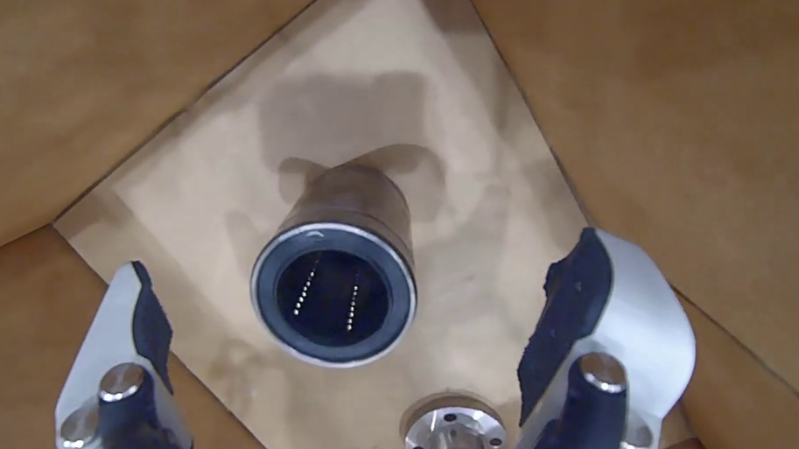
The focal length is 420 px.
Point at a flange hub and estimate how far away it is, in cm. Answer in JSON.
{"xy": [452, 448], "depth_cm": 20.9}
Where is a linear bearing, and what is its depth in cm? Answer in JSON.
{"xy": [337, 295], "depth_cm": 13.5}
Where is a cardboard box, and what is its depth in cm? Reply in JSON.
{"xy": [652, 13], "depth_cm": 6.2}
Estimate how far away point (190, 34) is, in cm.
10.7
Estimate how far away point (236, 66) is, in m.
0.164
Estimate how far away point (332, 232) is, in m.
0.115
